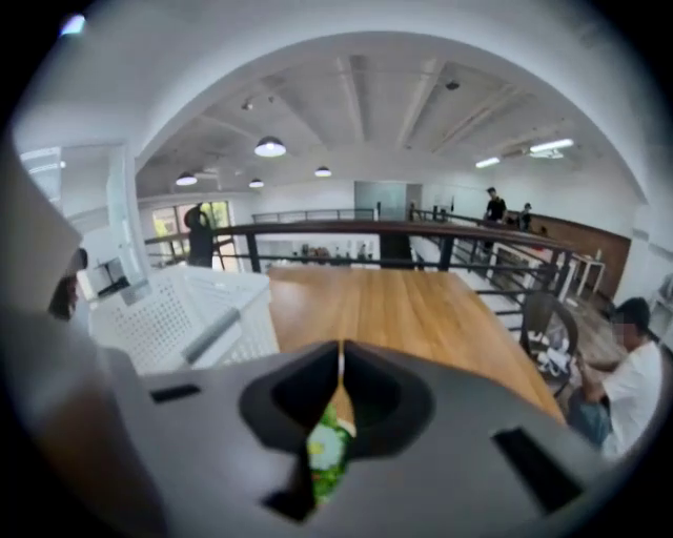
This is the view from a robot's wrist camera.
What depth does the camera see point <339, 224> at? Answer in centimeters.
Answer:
85.3 cm
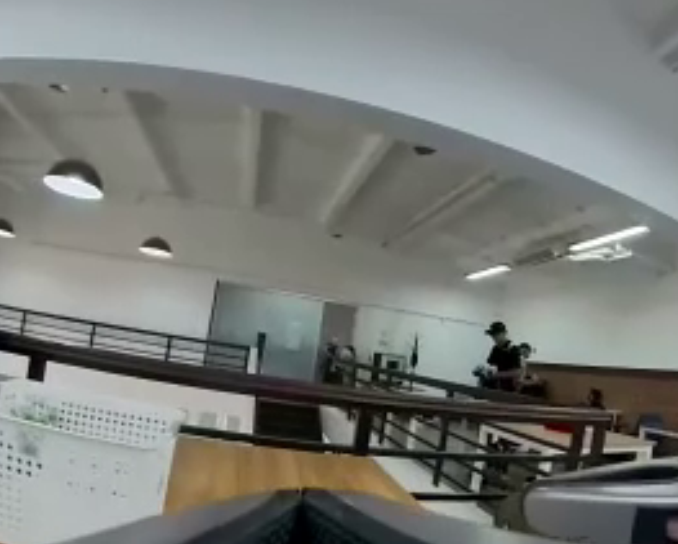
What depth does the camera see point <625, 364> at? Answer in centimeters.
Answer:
457.9 cm
